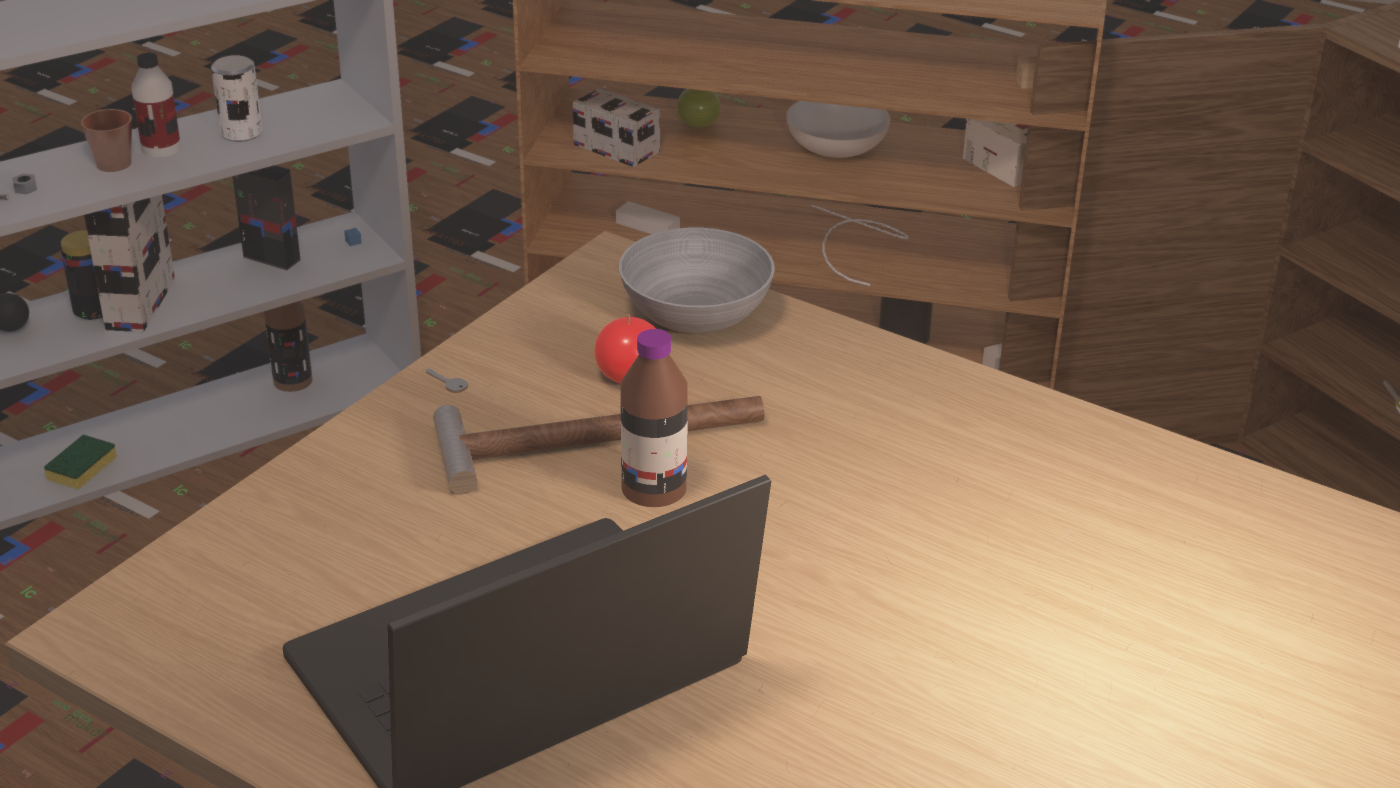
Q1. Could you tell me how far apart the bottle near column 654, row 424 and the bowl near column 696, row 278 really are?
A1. 1.3 ft

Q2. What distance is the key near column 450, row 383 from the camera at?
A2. 6.5 ft

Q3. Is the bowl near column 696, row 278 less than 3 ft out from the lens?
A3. no

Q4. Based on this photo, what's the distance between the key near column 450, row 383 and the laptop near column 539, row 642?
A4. 1.8 ft

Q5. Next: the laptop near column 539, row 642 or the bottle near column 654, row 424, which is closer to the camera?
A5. the laptop

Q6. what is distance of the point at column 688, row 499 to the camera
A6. 6.0 ft

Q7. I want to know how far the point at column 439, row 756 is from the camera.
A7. 4.9 ft

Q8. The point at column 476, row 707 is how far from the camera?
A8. 4.8 ft

